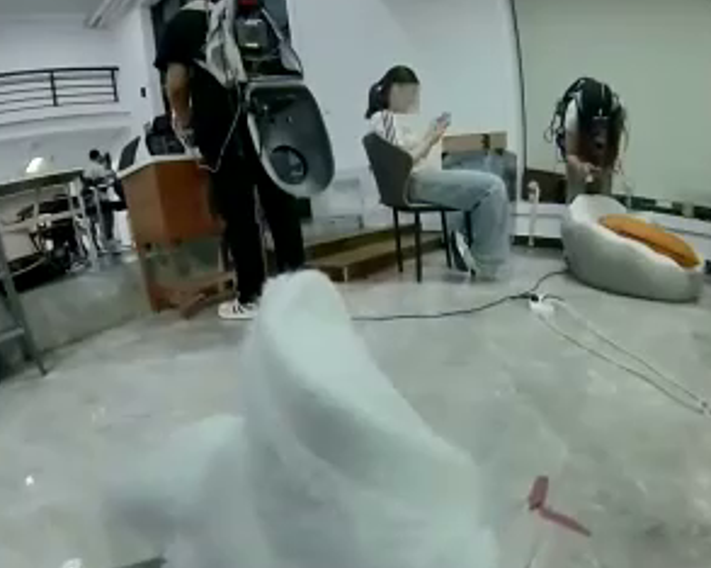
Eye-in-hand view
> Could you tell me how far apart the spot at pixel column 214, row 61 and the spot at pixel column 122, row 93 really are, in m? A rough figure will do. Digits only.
7.4
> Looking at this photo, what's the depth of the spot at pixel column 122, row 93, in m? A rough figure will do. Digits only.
6.5
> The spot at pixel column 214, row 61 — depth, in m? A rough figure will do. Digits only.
1.3
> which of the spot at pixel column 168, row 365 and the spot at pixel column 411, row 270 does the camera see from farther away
spot at pixel column 411, row 270
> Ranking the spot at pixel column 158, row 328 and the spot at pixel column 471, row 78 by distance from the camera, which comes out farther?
spot at pixel column 471, row 78
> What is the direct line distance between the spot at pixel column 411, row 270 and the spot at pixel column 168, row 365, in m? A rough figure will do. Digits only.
1.7
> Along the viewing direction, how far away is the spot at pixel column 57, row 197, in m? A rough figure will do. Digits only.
3.3
